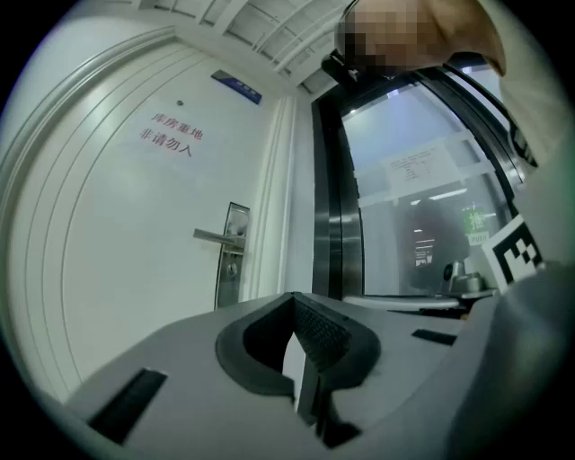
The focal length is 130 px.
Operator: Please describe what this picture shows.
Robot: A wide-angle view from behind a dark gripper shows a white door bearing red Chinese writing, beside a dark-framed glass panel, with a person leaning in at the upper right.
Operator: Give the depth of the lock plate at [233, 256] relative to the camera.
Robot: 0.380 m
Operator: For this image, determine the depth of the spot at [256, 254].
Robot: 0.408 m
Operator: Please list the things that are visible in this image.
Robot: A gripper, a white door with a metal handle, a dark-framed glass panel, a person with a blurred face, and a black-and-white square marker are visible.
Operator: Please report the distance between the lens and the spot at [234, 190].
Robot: 0.423 m
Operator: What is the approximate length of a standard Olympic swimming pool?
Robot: A standard Olympic swimming pool is 50 metres long.
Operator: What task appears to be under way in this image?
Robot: Possibly approaching or opening a door.
